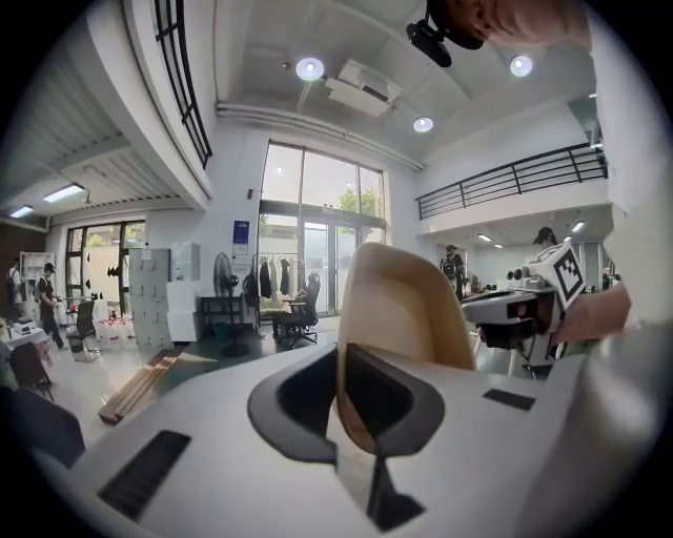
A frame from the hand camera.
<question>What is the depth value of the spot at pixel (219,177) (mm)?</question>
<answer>Close to 2532 mm.</answer>
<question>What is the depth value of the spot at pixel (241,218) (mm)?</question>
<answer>Close to 2791 mm.</answer>
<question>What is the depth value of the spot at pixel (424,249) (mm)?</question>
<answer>Close to 4917 mm.</answer>
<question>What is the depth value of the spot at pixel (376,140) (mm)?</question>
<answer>Close to 3928 mm.</answer>
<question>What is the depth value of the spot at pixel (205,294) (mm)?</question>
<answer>Close to 2397 mm.</answer>
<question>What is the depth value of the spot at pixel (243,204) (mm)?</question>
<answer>Close to 2805 mm.</answer>
